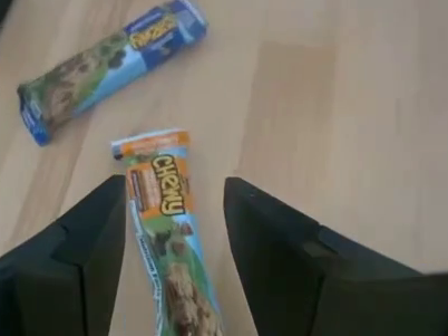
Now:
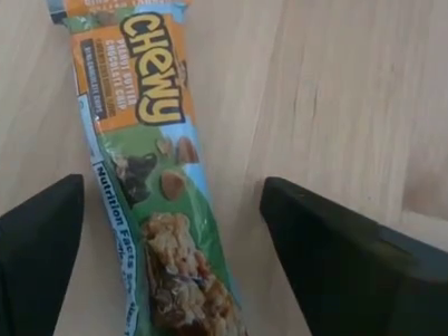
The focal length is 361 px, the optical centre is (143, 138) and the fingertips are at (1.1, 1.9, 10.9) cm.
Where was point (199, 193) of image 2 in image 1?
[193, 252]
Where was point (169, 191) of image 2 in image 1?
[178, 251]
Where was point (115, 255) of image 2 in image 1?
[150, 289]
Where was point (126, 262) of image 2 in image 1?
[156, 293]
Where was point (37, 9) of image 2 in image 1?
[104, 148]
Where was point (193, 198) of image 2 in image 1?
[190, 254]
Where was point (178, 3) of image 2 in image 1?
[183, 147]
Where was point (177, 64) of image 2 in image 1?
[181, 182]
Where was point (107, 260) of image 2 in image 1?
[146, 290]
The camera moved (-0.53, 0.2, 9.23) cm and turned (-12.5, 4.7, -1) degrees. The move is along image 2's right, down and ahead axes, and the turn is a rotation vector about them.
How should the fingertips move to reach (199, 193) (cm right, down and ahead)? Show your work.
In image 1: (193, 252)
Lens distortion: small
Without the rotation = (193, 252) rotated by (12.5, -4.7, 1) degrees = (160, 170)
Parallax in x = 160 - 199 = -39 px
Pixels from centre = 160 - 143 = 17 px
Depth = (focal length · move right - pixels from centre · move ahead) / parallax = (361 · (-0.53) - 17 · 9.23) / (-39) = (-191.33 - 156.91) / (-39) = -348.24 / (-39) = 8.9 cm
Right of the camera = (x - centre x) · depth / focal length = (199 - 143) · 8.9 / 361 = 1.4 cm
Down from the camera = (y - centre y) · depth / focal length = (193 - 138) · 8.9 / 361 = 1.4 cm
From the fingertips = (right, down, depth) - fingertips = (1.4, 1.4, 8.9) - (1.1, 1.9, 10.9) = (0.3, -0.5, -2.0) cm
Between the fingers? maybe
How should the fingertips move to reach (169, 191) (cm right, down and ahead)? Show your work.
In image 1: (178, 251)
Lens distortion: small
Without the rotation = (178, 251) rotated by (12.5, -4.7, 1) degrees = (146, 169)
Parallax in x = 146 - 169 = -23 px
Pixels from centre = 146 - 143 = 3 px
Depth = (focal length · move right - pixels from centre · move ahead) / parallax = (361 · (-0.53) - 3 · 9.23) / (-23) = (-191.33 - 27.69) / (-23) = -219.02 / (-23) = 9.5 cm
Right of the camera = (x - centre x) · depth / focal length = (169 - 143) · 9.5 / 361 = 0.7 cm
Down from the camera = (y - centre y) · depth / focal length = (191 - 138) · 9.5 / 361 = 1.4 cm
From the fingertips = (right, down, depth) - fingertips = (0.7, 1.4, 9.5) - (1.1, 1.9, 10.9) = (-0.4, -0.5, -1.4) cm
Between the fingers? yes
